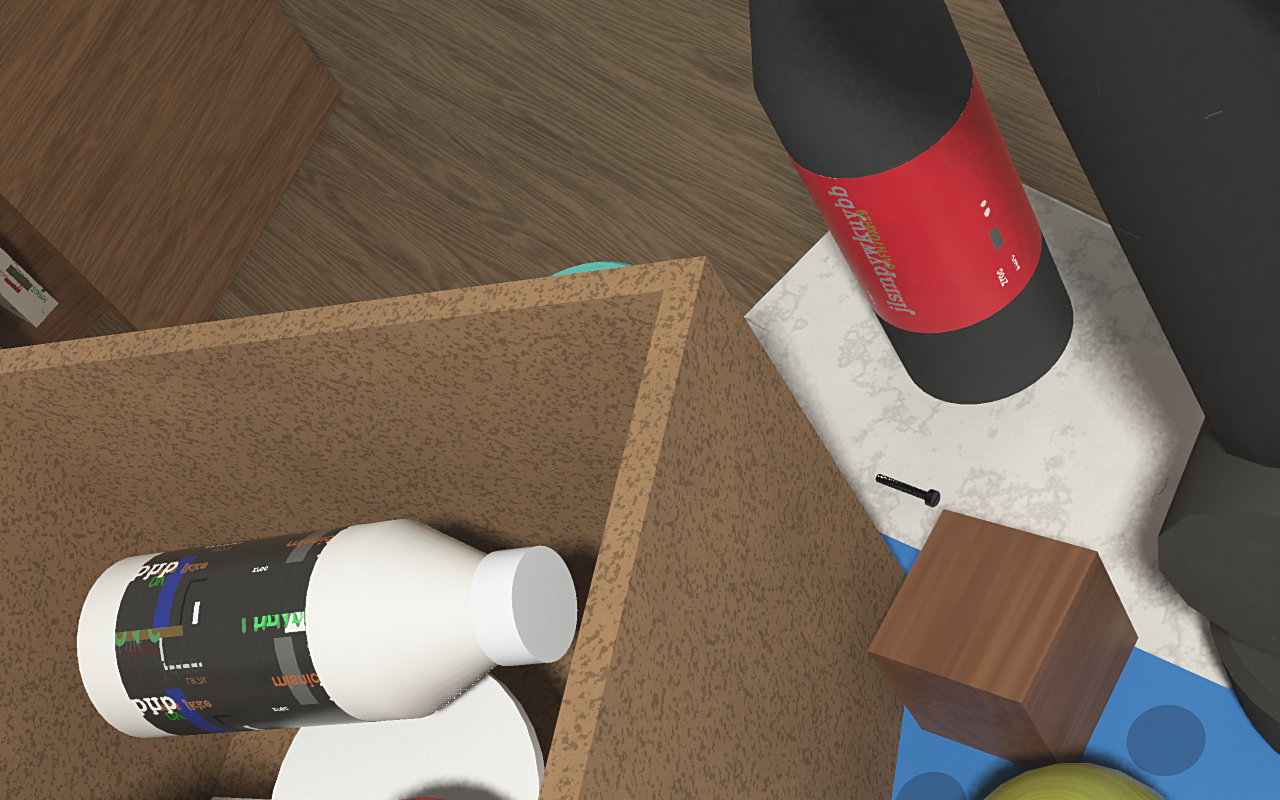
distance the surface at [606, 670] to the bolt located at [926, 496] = 8.9 inches
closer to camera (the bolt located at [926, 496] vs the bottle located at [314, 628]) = the bottle
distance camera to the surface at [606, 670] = 16.1 inches
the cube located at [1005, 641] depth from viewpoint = 20.1 inches
